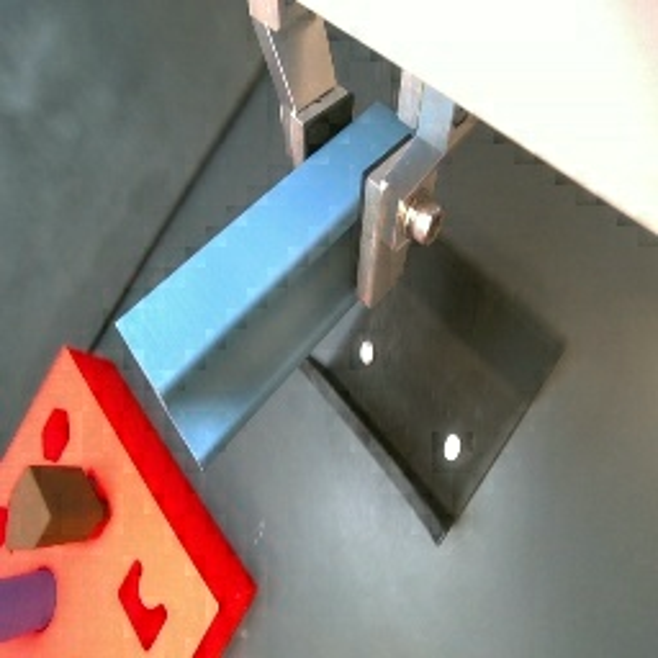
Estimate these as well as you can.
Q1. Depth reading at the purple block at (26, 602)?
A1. ~11.3 in

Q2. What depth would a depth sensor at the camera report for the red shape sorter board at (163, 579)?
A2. ~10.8 in

